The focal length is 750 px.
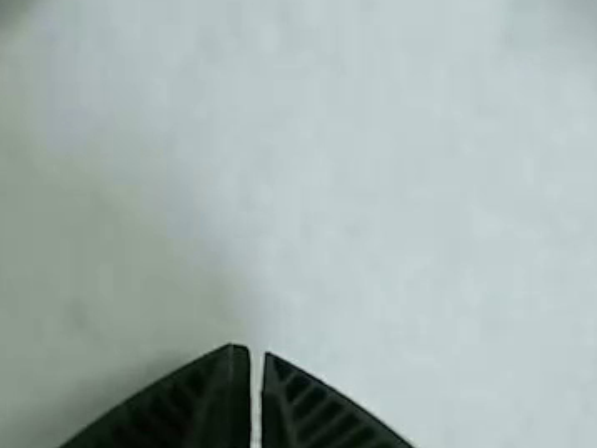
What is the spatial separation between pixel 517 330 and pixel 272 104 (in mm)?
62

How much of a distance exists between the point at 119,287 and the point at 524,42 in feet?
0.28

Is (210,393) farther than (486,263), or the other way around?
(486,263)

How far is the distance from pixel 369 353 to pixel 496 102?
0.05 metres

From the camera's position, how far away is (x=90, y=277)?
5.06 inches

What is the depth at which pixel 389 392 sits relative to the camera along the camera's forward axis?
5.38 inches

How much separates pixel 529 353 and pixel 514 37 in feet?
0.19

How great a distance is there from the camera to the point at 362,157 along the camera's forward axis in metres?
0.14

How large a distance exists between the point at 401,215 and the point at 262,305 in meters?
0.03

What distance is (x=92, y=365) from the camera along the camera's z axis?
0.13 m

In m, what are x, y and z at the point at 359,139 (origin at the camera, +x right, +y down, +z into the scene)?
(0.011, -0.015, 0.137)

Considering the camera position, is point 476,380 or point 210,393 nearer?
point 210,393

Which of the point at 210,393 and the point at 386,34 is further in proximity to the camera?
the point at 386,34

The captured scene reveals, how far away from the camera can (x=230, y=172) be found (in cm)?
13.3

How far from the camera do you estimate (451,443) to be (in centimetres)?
13.8

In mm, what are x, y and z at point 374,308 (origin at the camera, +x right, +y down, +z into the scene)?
(14, 16, 137)

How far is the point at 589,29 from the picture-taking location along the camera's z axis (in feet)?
0.48

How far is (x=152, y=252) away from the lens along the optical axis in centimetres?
13.0

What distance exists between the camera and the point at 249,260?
133 millimetres

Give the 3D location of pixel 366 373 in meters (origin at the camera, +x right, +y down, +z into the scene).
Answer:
(0.012, 0.027, 0.136)
